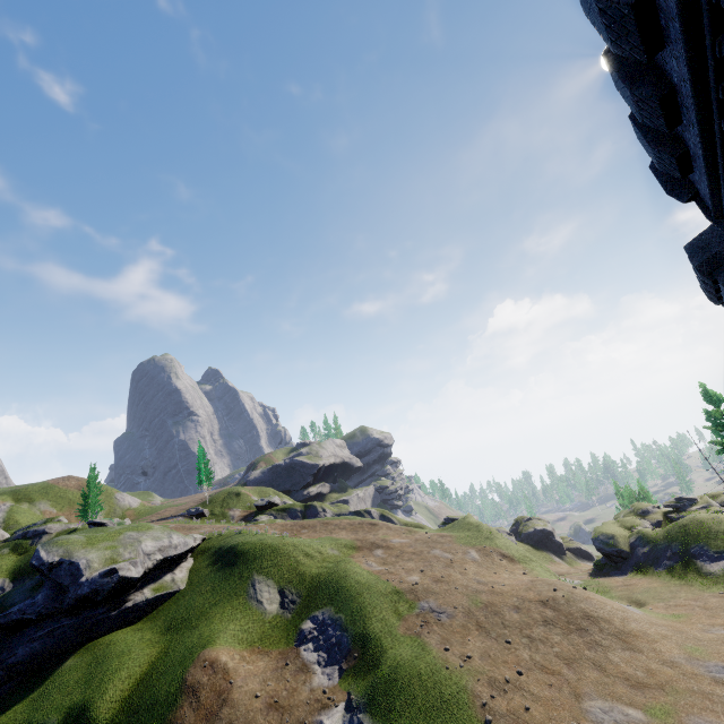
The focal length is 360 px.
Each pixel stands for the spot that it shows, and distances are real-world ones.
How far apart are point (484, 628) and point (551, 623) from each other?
11.0 feet

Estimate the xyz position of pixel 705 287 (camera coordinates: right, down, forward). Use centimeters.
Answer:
(2073, -447, 2186)

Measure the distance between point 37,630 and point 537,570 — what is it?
35.2 meters

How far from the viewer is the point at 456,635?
19.3 meters

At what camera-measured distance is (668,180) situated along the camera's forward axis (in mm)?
11148

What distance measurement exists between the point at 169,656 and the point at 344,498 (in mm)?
52967

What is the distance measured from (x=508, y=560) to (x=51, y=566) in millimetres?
33033

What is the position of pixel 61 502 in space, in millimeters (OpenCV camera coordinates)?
(-47785, 22408, 57594)

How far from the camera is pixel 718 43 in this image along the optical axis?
4633 millimetres

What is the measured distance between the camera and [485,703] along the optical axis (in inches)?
586

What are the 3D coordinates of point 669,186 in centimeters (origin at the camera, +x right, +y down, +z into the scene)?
(947, -543, 1116)

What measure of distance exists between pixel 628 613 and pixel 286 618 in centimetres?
2079

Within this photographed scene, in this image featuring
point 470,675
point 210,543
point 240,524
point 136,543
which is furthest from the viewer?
point 240,524

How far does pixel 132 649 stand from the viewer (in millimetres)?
23484

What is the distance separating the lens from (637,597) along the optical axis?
24562 millimetres

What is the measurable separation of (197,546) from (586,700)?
109 feet

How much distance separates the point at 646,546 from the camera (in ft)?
99.9

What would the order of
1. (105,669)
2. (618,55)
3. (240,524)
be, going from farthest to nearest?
(240,524) > (105,669) > (618,55)

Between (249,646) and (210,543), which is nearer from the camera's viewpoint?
(249,646)

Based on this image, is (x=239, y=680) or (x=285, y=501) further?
(x=285, y=501)

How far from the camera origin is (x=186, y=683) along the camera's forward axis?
20078 millimetres

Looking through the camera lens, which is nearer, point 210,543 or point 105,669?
point 105,669

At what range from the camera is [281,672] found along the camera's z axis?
808 inches
